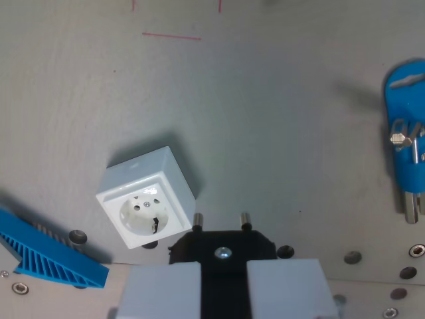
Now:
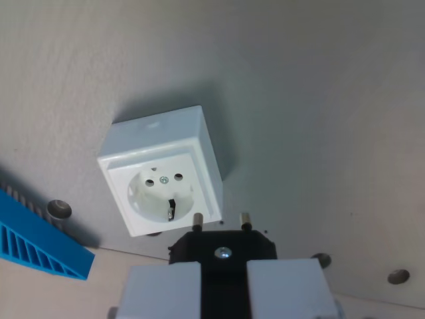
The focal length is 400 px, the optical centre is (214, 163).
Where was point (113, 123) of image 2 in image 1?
[107, 167]
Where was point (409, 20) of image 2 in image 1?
[302, 67]
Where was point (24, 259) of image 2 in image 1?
[55, 277]
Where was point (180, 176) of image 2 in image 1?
[157, 200]
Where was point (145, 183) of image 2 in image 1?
[134, 208]
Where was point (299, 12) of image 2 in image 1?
[222, 74]
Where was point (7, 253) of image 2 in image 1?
[43, 274]
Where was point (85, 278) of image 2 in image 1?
[102, 287]
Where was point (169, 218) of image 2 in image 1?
[153, 232]
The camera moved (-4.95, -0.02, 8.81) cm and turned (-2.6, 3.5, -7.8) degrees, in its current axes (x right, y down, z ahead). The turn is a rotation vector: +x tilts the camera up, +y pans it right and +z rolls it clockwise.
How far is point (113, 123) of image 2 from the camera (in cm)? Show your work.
Match in image 1: (107, 167)
Lens distortion: small
With the camera's turn undone = (107, 167) rotated by (2.6, -3.5, 7.8) degrees = (82, 132)
Parallax in x = 82 - 113 = -31 px
Pixels from centre = 82 - 214 = -132 px
Depth = (focal length * move right - pixels from centre * move ahead) / parallax = (400 * (-4.95) - (-132) * 8.81) / (-31) = (-1980 - (-1162.92)) / (-31) = -817.08 / (-31) = 26.4 cm
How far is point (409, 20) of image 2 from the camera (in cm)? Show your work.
Match in image 1: (302, 67)
Lens distortion: small
With the camera's turn undone = (302, 67) rotated by (2.6, -3.5, 7.8) degrees = (291, 60)
Parallax in x = 291 - 409 = -118 px
Pixels from centre = 291 - 214 = 77 px
Depth = (focal length * move right - pixels from centre * move ahead) / parallax = (400 * (-4.95) - 77 * 8.81) / (-118) = (-1980 - 678.37) / (-118) = -2658.37 / (-118) = 22.5 cm
